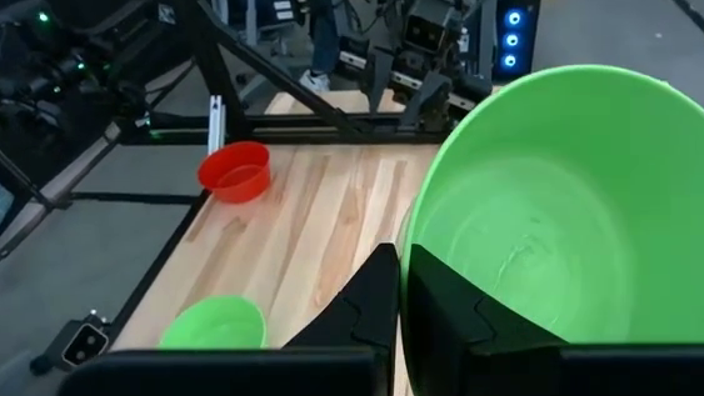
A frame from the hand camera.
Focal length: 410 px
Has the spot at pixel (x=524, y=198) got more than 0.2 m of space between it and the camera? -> No
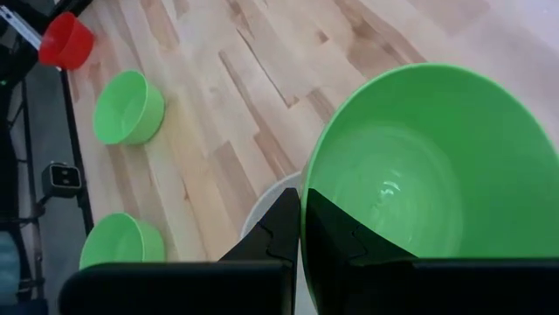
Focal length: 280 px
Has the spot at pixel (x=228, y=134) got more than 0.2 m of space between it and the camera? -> Yes
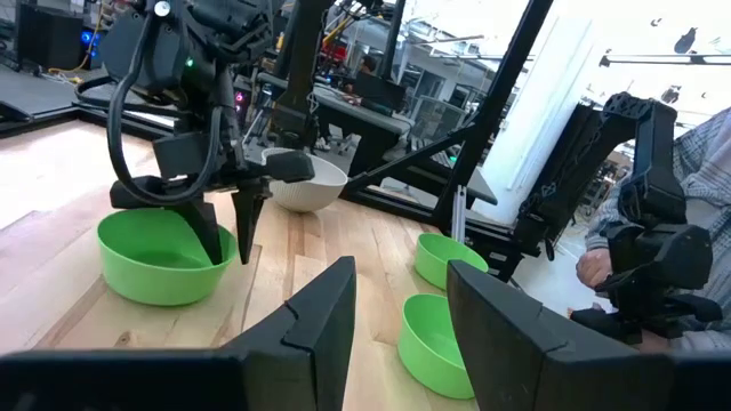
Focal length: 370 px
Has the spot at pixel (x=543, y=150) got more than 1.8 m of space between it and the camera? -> Yes
